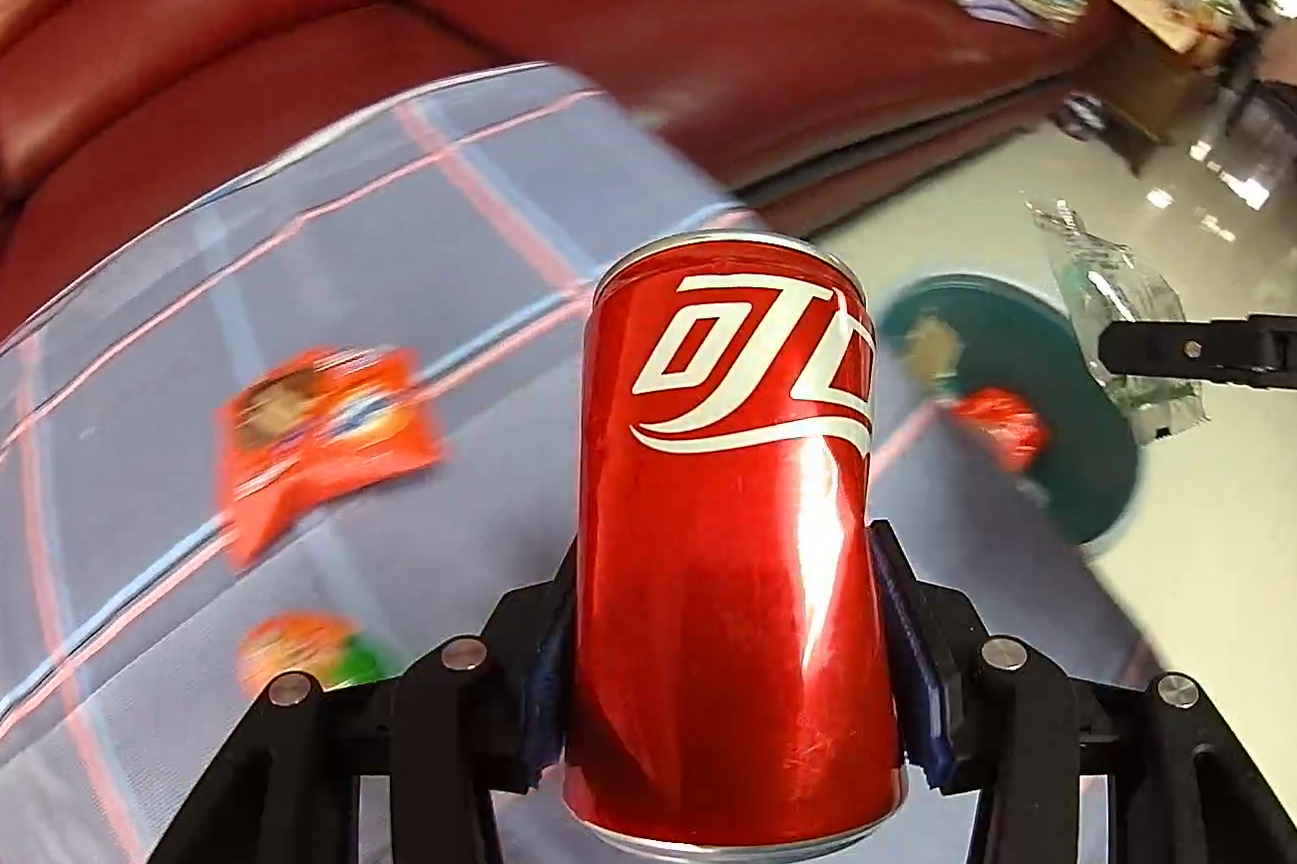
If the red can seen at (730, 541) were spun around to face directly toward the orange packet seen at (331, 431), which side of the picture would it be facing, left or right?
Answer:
Left.
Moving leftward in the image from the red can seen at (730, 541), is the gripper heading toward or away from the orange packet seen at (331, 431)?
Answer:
Toward.
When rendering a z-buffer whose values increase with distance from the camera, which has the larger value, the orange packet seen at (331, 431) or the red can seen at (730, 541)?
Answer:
The orange packet.
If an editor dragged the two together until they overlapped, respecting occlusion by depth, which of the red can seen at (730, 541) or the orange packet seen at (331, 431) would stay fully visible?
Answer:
The red can.
